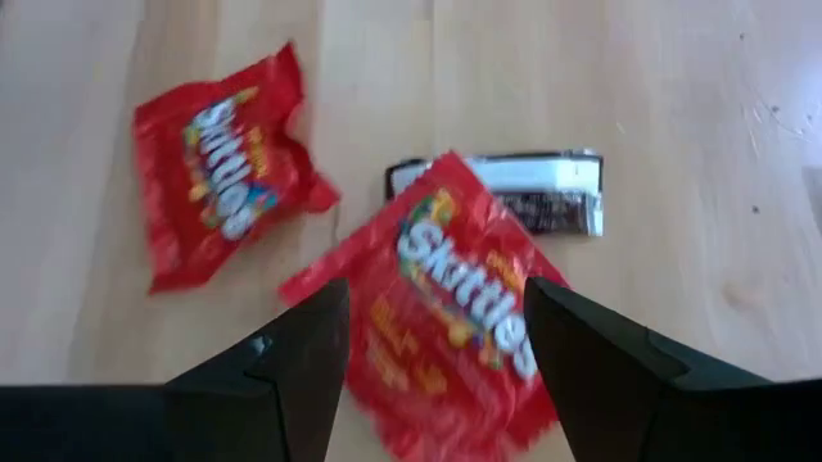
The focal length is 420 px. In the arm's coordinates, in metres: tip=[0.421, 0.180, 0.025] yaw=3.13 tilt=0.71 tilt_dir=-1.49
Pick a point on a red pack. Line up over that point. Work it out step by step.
Red pack: pixel (448, 308)
Where the gripper would land: (448, 310)
Offset right in the image ≈ 0.000 m
Offset up in the image ≈ 0.001 m
Image right, in the arm's axes = (cos(yaw), sin(yaw)) = (cos(3.13), sin(3.13)) = (-1.000, 0.012)
Image up, in the arm's axes = (-sin(yaw), cos(yaw)) = (-0.012, -1.000)
Move = offset right · image right + offset up · image up = 0.000 · (-1.000, 0.012) + 0.001 · (-0.012, -1.000) = (0.000, -0.001) m
Target = tip + move = (0.421, 0.180) + (0.000, -0.001) = (0.421, 0.179) m
Length of the move = √(0.000² + (-0.001)²) = 0.001 m
Already lined up (within 0.02 m)? 0.001 < 0.02, so yes
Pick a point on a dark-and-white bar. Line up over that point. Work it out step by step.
Dark-and-white bar: pixel (540, 193)
Where the gripper would land: (448, 310)
Offset right in the image ≈ 0.031 m
Offset up in the image ≈ 0.037 m
Image right, in the arm's axes = (cos(yaw), sin(yaw)) = (cos(3.13), sin(3.13)) = (-1.000, 0.012)
Image up, in the arm's axes = (-sin(yaw), cos(yaw)) = (-0.012, -1.000)
Move = offset right · image right + offset up · image up = 0.031 · (-1.000, 0.012) + 0.037 · (-0.012, -1.000) = (-0.031, -0.037) m
Target = tip + move = (0.421, 0.180) + (-0.031, -0.037) = (0.390, 0.143) m
Length of the move = √((-0.031)² + (-0.037)²) = 0.048 m
Already lined up (within 0.02 m)? 0.048 ≥ 0.02, so no
